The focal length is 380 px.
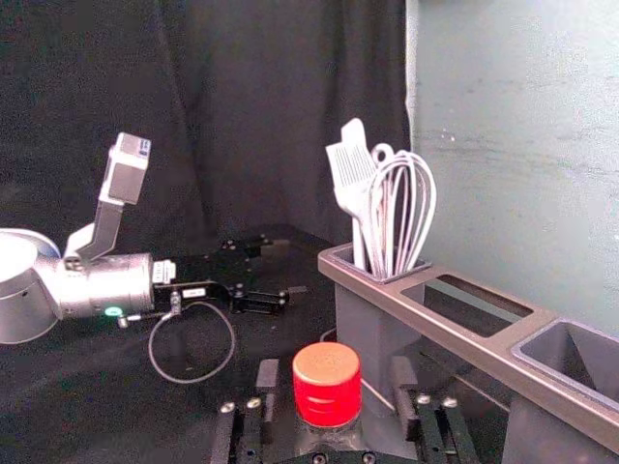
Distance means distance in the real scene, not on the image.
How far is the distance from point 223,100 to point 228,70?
5.8cm

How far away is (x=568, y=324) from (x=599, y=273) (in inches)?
22.95

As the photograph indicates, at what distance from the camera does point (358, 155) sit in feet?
0.896

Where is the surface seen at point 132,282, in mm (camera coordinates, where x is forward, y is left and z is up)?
(354, 165, -47)

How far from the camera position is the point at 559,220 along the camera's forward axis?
0.681 meters

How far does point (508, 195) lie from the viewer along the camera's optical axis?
0.749 m

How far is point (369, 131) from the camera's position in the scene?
0.877m

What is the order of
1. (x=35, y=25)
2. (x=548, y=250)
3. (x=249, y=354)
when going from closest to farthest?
(x=249, y=354) → (x=35, y=25) → (x=548, y=250)

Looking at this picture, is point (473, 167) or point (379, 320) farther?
point (473, 167)

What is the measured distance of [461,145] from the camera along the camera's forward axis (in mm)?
806

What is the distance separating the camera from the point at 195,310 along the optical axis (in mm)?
541

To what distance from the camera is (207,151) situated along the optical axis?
2.560 ft

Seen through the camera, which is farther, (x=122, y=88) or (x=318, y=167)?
(x=318, y=167)

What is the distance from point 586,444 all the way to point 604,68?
63.2 cm

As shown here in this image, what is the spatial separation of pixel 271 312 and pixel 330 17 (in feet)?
2.177

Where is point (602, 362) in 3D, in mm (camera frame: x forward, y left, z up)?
(185, -144, -64)

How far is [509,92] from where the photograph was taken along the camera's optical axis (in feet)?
2.286

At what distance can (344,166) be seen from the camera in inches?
10.55

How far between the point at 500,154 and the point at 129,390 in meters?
0.734

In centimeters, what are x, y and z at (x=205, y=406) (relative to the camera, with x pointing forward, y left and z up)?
(37.0, 10.1, -17.0)

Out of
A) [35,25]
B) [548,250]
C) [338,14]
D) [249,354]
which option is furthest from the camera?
[338,14]

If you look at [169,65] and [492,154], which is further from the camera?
[492,154]

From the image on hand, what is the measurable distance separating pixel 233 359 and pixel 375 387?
0.204 m
